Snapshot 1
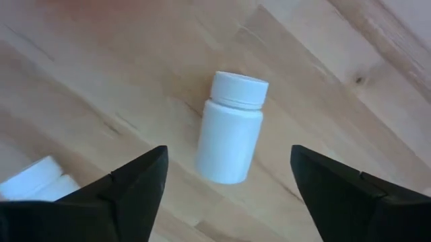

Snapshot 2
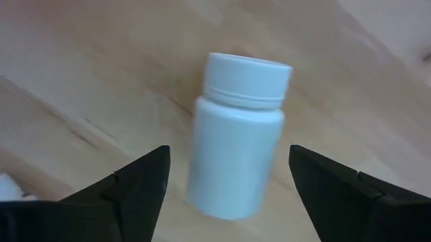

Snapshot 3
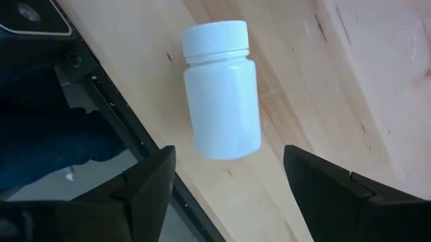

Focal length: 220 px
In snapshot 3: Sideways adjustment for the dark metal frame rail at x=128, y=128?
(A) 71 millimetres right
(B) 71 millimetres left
(B) 71 millimetres left
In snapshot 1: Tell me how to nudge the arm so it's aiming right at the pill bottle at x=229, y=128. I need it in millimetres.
1 millimetre left; 3 millimetres up
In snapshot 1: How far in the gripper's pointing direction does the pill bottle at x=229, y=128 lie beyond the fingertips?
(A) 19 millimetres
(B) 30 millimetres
(B) 30 millimetres
